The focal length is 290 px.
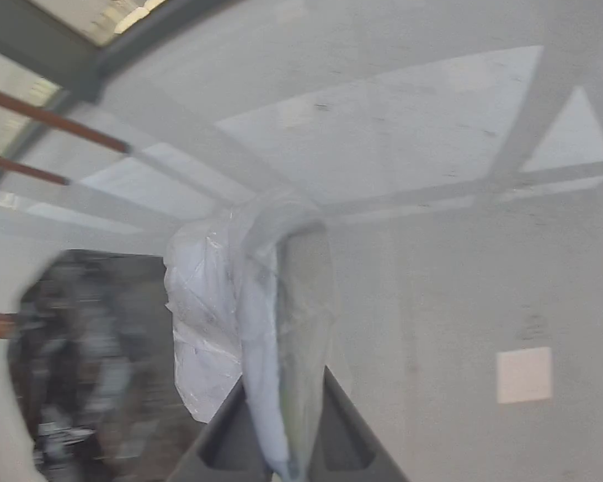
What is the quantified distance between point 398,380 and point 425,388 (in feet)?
0.10

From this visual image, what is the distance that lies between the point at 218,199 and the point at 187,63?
37.8 centimetres

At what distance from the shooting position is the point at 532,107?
278 millimetres

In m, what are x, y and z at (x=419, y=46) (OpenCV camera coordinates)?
(0.177, -0.284, 0.348)

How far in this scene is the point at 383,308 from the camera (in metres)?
0.33

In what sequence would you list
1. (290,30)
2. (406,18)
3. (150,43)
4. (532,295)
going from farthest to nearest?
1. (150,43)
2. (290,30)
3. (406,18)
4. (532,295)

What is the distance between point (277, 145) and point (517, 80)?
35.7cm

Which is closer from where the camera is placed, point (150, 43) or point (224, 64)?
point (224, 64)

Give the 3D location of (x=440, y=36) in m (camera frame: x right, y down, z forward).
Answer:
(0.210, -0.298, 0.335)

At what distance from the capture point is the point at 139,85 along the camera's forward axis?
0.63 metres

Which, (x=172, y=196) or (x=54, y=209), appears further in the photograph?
(x=54, y=209)

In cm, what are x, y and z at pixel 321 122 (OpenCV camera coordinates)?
(3.1, -17.2, 39.4)

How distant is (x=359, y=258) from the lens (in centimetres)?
34.9

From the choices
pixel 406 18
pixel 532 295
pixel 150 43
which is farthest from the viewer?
pixel 150 43

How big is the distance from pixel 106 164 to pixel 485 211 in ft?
2.65

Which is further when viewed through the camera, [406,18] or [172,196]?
[172,196]

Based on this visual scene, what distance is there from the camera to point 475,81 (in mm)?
311

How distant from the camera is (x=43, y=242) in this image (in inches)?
29.72

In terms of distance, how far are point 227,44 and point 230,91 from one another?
144mm

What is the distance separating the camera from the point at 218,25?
1.760 feet

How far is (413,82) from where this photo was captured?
345mm

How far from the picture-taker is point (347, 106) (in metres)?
0.38

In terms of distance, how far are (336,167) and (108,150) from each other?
62.8 centimetres
